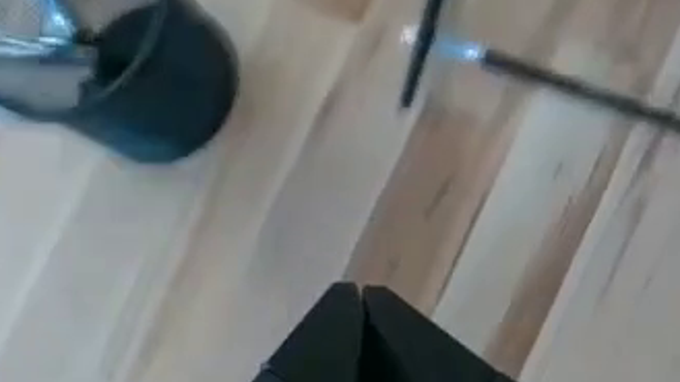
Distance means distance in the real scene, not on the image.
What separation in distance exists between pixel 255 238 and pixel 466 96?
0.117 metres

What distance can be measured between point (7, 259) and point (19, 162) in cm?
4.9

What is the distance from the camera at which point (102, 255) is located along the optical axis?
316 millimetres

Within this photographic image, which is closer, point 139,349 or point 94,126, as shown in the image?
point 94,126

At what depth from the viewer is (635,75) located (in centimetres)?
30.4

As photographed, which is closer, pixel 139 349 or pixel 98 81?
pixel 98 81

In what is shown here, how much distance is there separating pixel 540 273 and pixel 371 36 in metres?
0.134

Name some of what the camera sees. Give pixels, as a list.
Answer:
- black mesh cup (89,23)

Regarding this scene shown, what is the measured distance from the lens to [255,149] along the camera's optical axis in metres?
0.317

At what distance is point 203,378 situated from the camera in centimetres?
30.1

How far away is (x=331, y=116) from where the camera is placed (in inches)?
12.43

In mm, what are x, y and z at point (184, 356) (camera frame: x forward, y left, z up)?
(304, 72, -76)

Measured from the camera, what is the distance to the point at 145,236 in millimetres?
316

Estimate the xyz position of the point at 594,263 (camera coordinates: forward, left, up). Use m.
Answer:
(0.292, -0.109, -0.031)

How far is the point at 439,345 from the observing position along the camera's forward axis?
8.3cm

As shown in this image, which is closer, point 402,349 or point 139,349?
point 402,349

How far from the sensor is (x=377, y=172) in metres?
0.309

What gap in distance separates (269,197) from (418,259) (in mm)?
74
